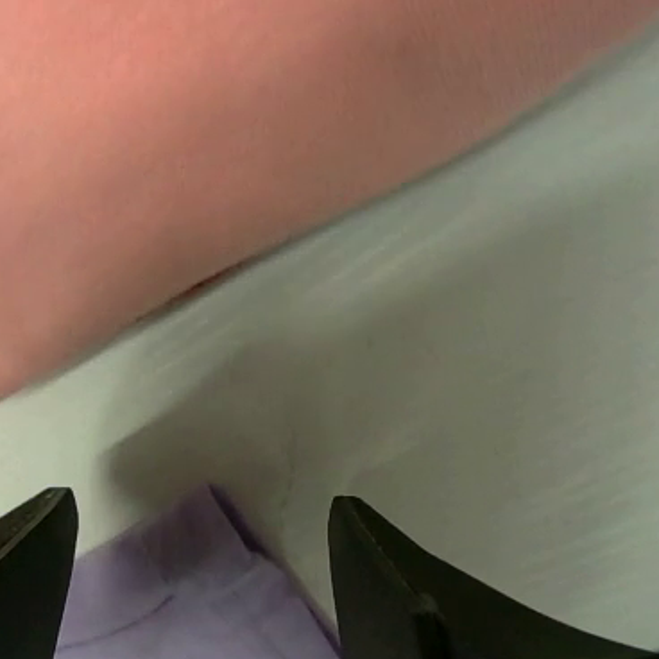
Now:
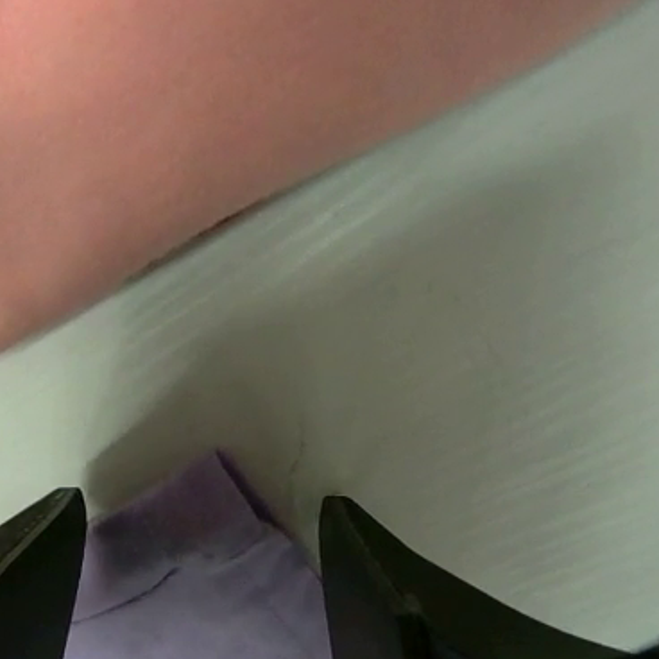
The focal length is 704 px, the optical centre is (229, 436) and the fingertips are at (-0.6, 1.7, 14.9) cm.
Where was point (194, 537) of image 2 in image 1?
[189, 564]
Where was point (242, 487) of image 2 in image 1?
[233, 520]
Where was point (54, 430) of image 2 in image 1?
[63, 465]
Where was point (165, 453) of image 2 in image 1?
[162, 487]
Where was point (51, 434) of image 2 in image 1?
[60, 468]
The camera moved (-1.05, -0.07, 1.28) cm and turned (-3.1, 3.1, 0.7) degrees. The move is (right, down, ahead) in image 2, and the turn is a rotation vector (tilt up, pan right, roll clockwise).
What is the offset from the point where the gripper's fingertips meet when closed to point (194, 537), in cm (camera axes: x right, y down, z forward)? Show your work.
In image 1: (189, 564)
Lens distortion: small
Without the rotation = (189, 564) rotated by (3.1, -3.1, -0.7) degrees = (152, 526)
Parallax in x = 152 − 194 = -42 px
Pixels from centre = 152 − 229 = -77 px
Depth = (focal length × move right − pixels from centre × move ahead) ÷ parallax = (704 × (-1.05) − (-77) × 1.28) ÷ (-42) = (-739.2 − (-98.56)) ÷ (-42) = -640.64 ÷ (-42) = 15.3 cm
Right of the camera = (x − centre x) × depth ÷ focal length = (194 − 229) × 15.3 ÷ 704 = -0.8 cm
Down from the camera = (y − centre y) × depth ÷ focal length = (537 − 436) × 15.3 ÷ 704 = 2.2 cm
From the fingertips = (right, down, depth) − fingertips = (-0.8, 2.2, 15.3) − (-0.6, 1.7, 14.9) = (-0.2, 0.5, 0.4) cm
Would closing now pinch that exact spot? yes
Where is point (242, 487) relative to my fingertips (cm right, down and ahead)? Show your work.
In image 1: (233, 520)
Lens distortion: small
Without the rotation = (233, 520) rotated by (3.1, -3.1, -0.7) degrees = (196, 482)
Parallax in x = 196 − 242 = -46 px
Pixels from centre = 196 − 229 = -33 px
Depth = (focal length × move right − pixels from centre × move ahead) ÷ parallax = (704 × (-1.05) − (-33) × 1.28) ÷ (-46) = (-739.2 − (-42.24)) ÷ (-46) = -696.96 ÷ (-46) = 15.2 cm
Right of the camera = (x − centre x) × depth ÷ focal length = (242 − 229) × 15.2 ÷ 704 = 0.3 cm
Down from the camera = (y − centre y) × depth ÷ focal length = (487 − 436) × 15.2 ÷ 704 = 1.1 cm
From the fingertips = (right, down, depth) − fingertips = (0.3, 1.1, 15.2) − (-0.6, 1.7, 14.9) = (0.9, -0.6, 0.3) cm
Would closing now pinch that exact spot? maybe
